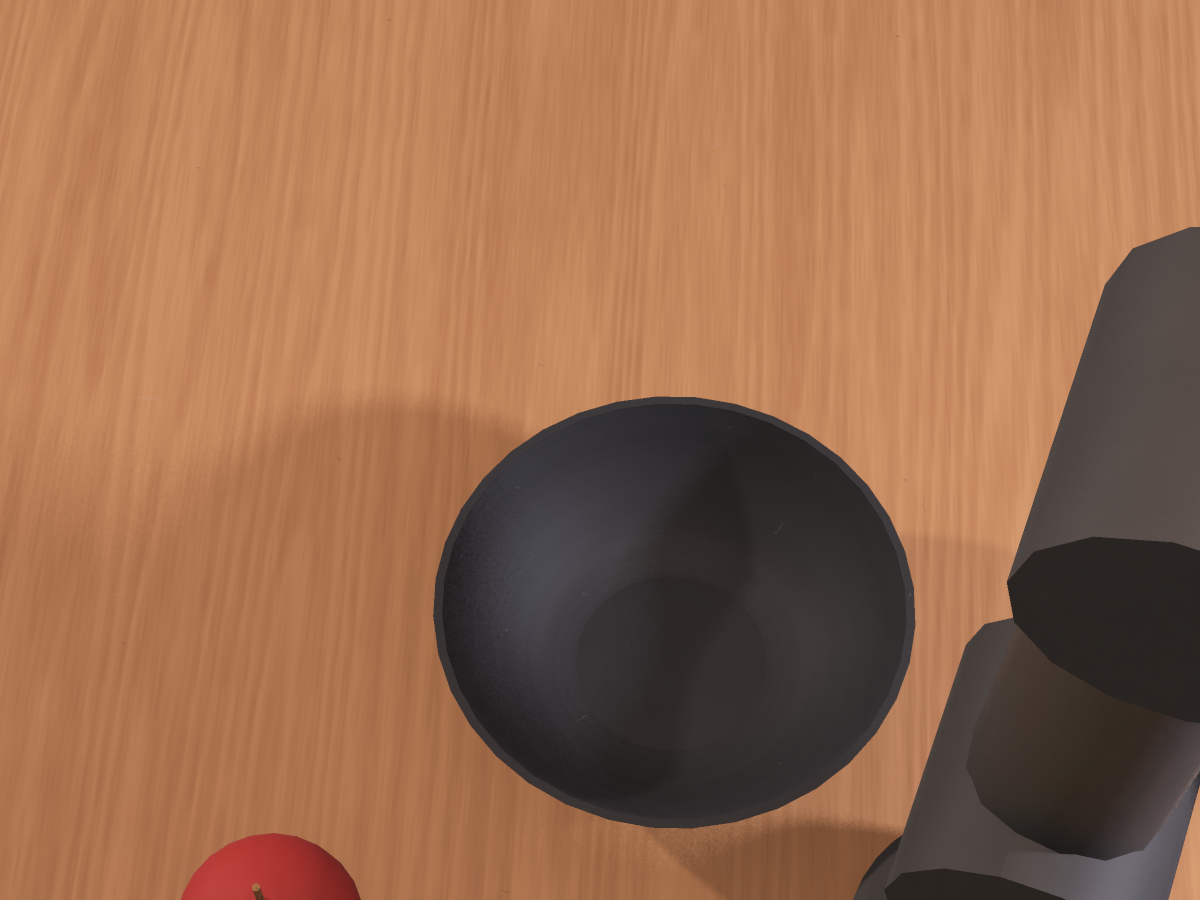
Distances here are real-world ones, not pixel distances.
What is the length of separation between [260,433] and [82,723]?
129 mm

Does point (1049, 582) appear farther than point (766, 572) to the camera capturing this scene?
No

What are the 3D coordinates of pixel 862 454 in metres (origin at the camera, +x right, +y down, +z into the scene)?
(0.097, 0.002, 0.927)

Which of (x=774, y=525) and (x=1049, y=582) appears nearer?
(x=1049, y=582)

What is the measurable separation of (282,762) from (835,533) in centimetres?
20.8

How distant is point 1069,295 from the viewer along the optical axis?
37.86 inches

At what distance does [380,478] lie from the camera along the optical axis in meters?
0.92

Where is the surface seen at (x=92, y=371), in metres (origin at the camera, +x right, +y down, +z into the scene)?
(-0.192, -0.030, 0.947)

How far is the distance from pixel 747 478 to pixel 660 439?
0.03 metres

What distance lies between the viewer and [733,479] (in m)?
0.89

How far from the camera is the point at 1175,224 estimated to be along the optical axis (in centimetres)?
97.8

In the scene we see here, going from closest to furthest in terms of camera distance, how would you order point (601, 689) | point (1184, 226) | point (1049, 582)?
point (1049, 582), point (601, 689), point (1184, 226)

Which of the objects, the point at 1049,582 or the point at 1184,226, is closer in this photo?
the point at 1049,582

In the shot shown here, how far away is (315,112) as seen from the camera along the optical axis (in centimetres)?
100.8

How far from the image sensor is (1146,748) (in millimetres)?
587

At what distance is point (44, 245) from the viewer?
0.98 metres

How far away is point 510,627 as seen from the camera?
874mm

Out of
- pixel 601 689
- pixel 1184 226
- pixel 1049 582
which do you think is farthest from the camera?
pixel 1184 226

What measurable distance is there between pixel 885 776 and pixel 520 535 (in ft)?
0.50

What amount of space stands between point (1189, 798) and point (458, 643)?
0.27 metres

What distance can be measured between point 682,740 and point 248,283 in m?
0.25

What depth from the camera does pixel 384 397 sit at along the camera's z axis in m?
0.94

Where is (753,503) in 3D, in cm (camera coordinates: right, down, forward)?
(5.5, 1.9, 89.2)
